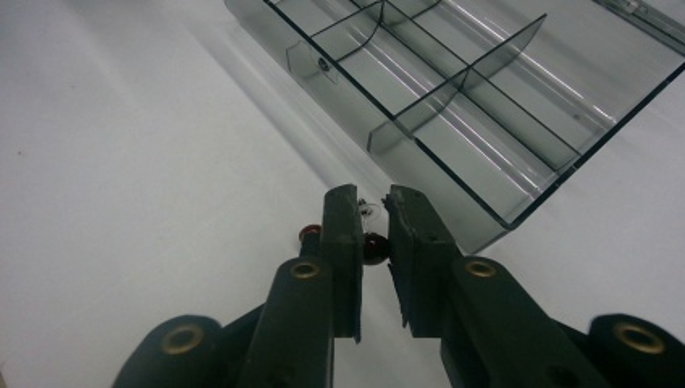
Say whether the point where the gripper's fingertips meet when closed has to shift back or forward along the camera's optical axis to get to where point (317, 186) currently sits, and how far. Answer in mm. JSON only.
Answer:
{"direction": "forward", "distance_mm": 49}

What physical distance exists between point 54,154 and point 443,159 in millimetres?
185

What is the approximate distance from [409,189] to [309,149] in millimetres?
79

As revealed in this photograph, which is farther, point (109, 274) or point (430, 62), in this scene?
point (430, 62)

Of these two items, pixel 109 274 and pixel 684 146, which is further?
pixel 684 146

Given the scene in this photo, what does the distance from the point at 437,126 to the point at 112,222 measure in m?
0.156

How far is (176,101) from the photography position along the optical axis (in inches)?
7.08

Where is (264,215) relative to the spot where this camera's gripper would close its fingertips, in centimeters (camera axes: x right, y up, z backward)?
(-4.3, -0.3, -4.2)

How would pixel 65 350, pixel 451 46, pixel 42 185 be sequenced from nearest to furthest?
pixel 65 350 < pixel 42 185 < pixel 451 46

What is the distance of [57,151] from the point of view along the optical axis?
166mm

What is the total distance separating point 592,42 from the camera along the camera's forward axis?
0.670ft

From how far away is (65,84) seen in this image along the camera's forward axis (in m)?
0.182

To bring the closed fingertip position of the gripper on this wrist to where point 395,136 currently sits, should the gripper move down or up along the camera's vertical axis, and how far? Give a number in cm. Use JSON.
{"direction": "up", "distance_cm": 3.4}

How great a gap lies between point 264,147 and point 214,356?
12.5cm

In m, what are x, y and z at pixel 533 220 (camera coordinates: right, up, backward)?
(0.086, -0.012, -0.156)

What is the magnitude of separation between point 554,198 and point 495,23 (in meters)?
0.114

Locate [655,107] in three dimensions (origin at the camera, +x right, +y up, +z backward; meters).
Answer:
(0.167, 0.046, -0.185)

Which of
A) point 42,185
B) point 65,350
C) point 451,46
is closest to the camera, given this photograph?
point 65,350

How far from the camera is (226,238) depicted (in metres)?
0.150

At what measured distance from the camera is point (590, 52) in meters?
0.201

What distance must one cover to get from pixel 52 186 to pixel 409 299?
168 mm

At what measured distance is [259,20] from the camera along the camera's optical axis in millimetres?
206

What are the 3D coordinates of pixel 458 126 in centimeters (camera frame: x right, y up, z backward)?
(5.8, 3.3, -17.6)

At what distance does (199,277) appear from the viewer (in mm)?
143

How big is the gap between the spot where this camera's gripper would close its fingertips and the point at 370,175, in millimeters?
54

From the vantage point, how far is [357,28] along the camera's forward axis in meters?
0.203

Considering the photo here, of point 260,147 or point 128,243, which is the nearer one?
point 128,243
